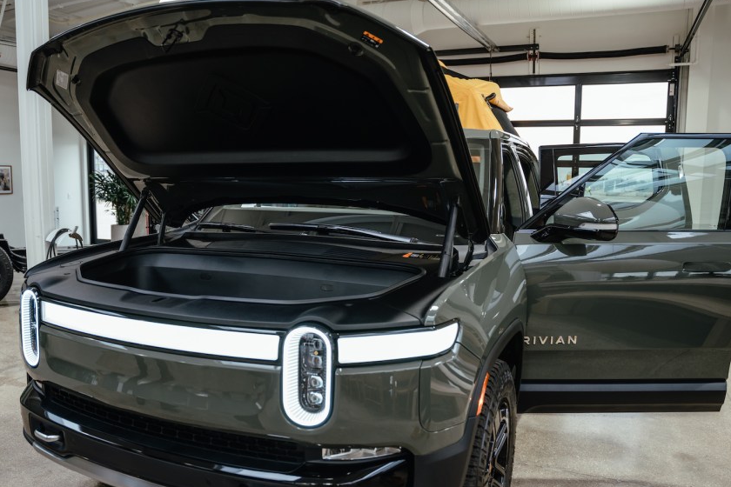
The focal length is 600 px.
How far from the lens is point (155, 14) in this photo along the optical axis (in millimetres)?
1517

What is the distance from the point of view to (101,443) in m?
1.53

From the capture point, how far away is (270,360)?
4.26 ft

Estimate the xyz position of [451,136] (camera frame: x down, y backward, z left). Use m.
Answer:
(-0.27, -1.55, -0.22)

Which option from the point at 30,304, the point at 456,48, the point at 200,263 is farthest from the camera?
the point at 456,48

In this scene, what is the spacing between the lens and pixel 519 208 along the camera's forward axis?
251 cm

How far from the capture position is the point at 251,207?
103 inches

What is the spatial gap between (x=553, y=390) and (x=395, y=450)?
1.07 metres

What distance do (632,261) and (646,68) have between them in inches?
327

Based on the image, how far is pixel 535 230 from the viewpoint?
87.6 inches

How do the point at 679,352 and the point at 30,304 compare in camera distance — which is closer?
the point at 30,304

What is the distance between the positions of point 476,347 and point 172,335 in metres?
0.72

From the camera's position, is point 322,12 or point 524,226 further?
point 524,226

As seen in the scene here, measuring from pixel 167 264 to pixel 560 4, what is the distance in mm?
7126

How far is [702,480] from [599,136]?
8113 mm

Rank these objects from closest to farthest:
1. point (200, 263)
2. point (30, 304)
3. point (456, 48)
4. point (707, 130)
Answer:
point (30, 304) → point (200, 263) → point (707, 130) → point (456, 48)

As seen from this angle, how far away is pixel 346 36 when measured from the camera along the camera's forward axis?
1421mm

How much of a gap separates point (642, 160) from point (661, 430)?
1.52 metres

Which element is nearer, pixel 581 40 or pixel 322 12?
pixel 322 12

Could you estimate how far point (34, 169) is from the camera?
16.1 feet

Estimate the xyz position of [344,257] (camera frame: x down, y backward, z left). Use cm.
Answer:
(4, -181, 6)

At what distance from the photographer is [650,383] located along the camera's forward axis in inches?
86.7

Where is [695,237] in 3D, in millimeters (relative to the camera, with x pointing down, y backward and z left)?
(-21, -2185, -1208)
